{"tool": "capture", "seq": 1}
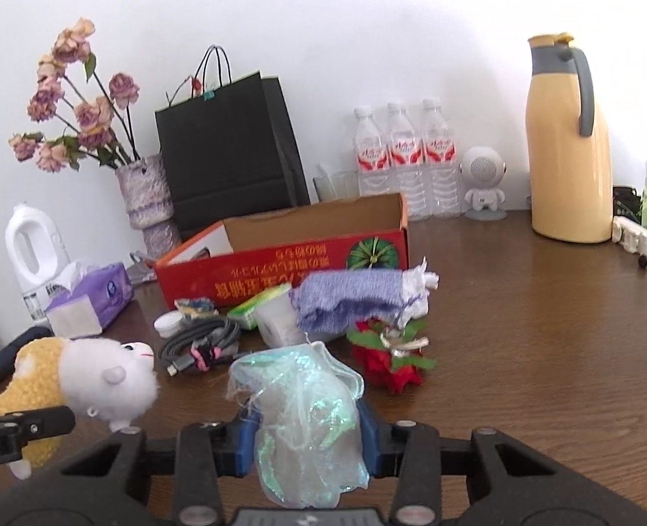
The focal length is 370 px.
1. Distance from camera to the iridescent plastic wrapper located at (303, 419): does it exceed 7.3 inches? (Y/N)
N.
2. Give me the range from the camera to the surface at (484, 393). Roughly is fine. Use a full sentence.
The z-distance from the camera to the surface at (484, 393) is 9 inches.
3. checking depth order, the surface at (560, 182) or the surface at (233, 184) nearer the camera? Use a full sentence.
Weighing the surface at (560, 182) against the surface at (233, 184) for camera distance, the nearer is the surface at (560, 182).
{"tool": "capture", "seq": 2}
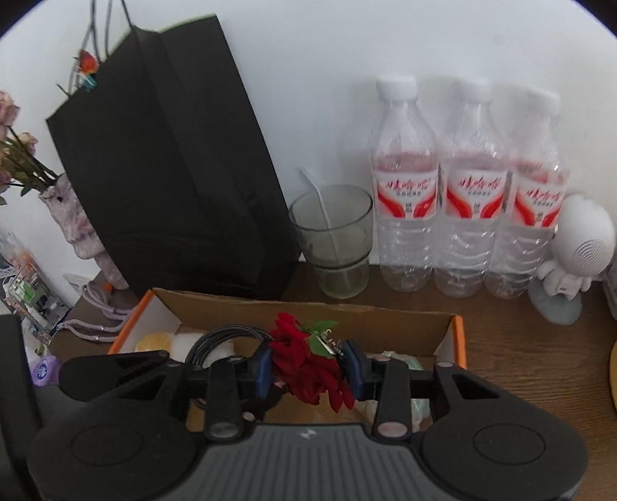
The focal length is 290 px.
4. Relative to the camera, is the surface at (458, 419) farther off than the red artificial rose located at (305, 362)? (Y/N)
N.
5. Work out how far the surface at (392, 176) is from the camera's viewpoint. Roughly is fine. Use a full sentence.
From where the picture was taken, the surface at (392, 176) is about 9 inches away.
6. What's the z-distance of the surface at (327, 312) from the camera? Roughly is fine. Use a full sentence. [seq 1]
The surface at (327, 312) has a depth from the camera of 11 inches.
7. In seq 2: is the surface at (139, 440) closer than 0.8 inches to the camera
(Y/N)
N.
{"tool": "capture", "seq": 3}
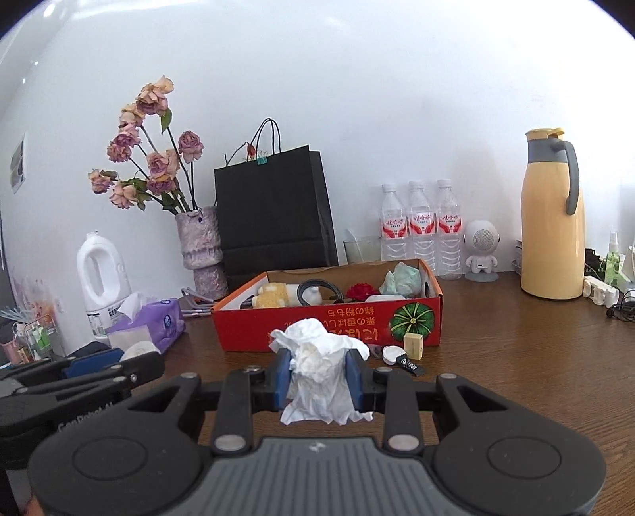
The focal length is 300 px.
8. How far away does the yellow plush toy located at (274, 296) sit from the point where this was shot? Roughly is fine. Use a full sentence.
The yellow plush toy located at (274, 296) is at a depth of 21 inches.
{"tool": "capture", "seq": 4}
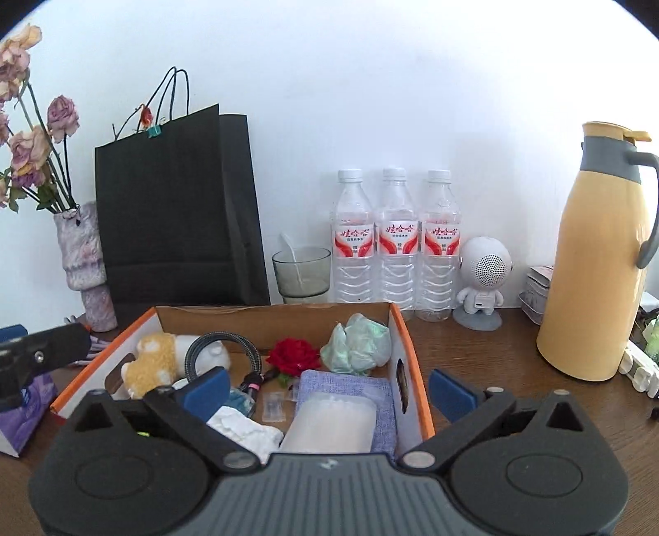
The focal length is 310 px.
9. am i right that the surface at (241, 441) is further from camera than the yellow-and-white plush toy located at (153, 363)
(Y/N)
N.
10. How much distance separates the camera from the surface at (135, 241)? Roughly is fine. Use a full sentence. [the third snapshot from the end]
The surface at (135, 241) lies at roughly 12 inches from the camera.
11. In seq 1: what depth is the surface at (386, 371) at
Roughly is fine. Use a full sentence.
The photo places the surface at (386, 371) at a depth of 9 inches.
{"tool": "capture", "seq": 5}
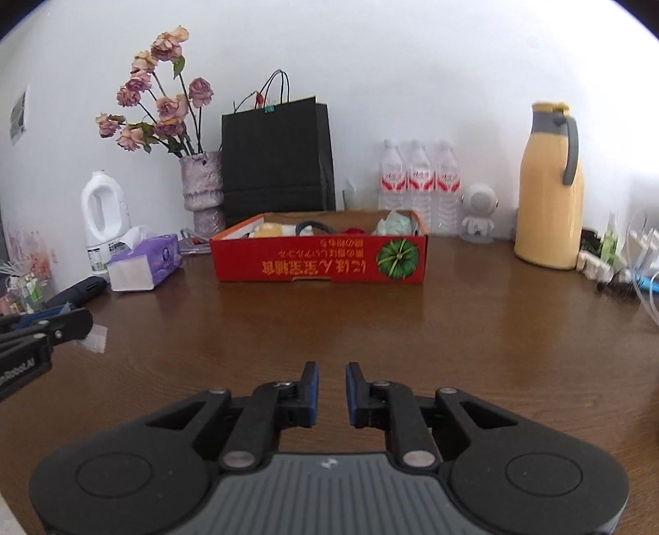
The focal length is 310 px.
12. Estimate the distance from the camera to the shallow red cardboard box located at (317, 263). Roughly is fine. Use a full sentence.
The scene depth at the shallow red cardboard box located at (317, 263) is 17 inches.
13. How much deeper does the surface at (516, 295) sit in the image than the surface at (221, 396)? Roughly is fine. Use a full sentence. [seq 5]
The depth of the surface at (516, 295) exceeds that of the surface at (221, 396) by 11 inches.
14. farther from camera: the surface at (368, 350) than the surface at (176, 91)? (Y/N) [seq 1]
N.
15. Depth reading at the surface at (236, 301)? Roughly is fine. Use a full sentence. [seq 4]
The distance from the camera to the surface at (236, 301) is 16 inches.
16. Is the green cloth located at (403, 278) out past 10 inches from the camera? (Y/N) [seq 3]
Y.
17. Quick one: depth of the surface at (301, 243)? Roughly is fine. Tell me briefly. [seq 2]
The depth of the surface at (301, 243) is 11 inches.
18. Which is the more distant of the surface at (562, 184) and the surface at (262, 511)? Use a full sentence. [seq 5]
When the surface at (562, 184) and the surface at (262, 511) are compared by camera distance, the farther is the surface at (562, 184).
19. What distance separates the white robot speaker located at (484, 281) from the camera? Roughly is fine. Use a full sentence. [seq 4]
The distance from the camera to the white robot speaker located at (484, 281) is 16 inches.
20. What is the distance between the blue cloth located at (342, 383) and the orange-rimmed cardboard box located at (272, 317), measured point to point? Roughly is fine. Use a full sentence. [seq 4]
Measured in 3D, the distance from the blue cloth located at (342, 383) to the orange-rimmed cardboard box located at (272, 317) is 5 inches.
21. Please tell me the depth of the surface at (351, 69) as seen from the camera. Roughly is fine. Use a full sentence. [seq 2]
Looking through the camera, the surface at (351, 69) is about 8 inches away.
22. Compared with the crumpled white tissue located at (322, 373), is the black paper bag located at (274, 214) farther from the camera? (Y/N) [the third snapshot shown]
Y.
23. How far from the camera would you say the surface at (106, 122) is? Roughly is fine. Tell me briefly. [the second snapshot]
The depth of the surface at (106, 122) is 7 inches.
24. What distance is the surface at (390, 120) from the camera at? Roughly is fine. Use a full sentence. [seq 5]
Relative to the camera, the surface at (390, 120) sits at a depth of 25 inches.
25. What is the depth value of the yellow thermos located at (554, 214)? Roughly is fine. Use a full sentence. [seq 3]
From where the picture was taken, the yellow thermos located at (554, 214) is about 15 inches away.
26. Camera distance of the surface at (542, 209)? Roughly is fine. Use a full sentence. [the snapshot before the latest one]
The range from the camera to the surface at (542, 209) is 16 inches.
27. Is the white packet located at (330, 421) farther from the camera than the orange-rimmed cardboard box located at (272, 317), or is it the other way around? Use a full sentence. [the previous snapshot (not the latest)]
Comparing how far the white packet located at (330, 421) and the orange-rimmed cardboard box located at (272, 317) are from the camera, the farther is the orange-rimmed cardboard box.
